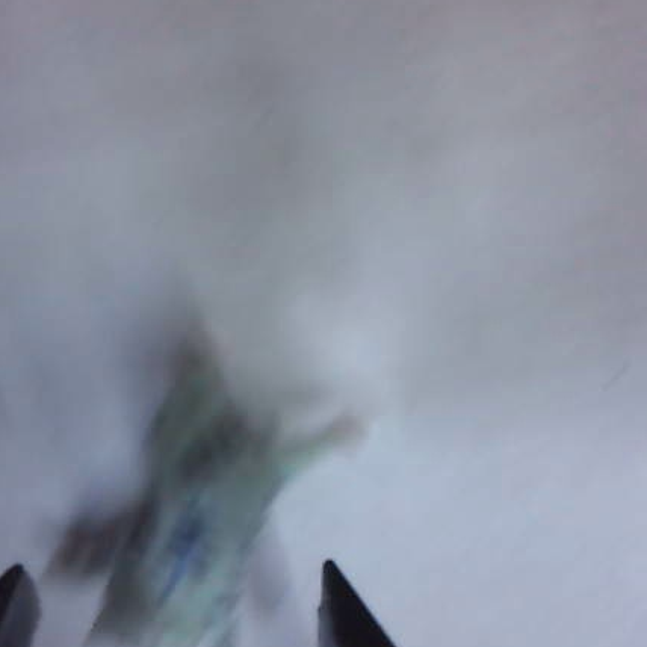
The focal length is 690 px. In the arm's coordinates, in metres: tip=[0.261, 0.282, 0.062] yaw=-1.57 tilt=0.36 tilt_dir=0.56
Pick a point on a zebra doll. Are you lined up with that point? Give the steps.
Zebra doll: pixel (207, 505)
Spot straight below the gripper: (234, 462)
Gap right in the picture ≈ -0.005 m
Gap up in the picture ≈ -0.010 m
Picture right, in the arm's axes = (cos(yaw), sin(yaw)) = (cos(-1.57), sin(-1.57)) = (0.001, -1.000)
Picture up, in the arm's axes = (-sin(yaw), cos(yaw)) = (1.000, 0.001)
Move = gap right * picture right + gap up * picture up = -0.005 * (0.001, -1.000) + (-0.010) * (1.000, 0.001) = (-0.010, 0.005) m
Target = tip + move = (0.261, 0.282) + (-0.010, 0.005) = (0.251, 0.287) m
Distance to move = sqrt((-0.010)^2 + 0.005^2) = 0.011 m
Lined up (within 0.02 m)? 0.011 < 0.02, so yes
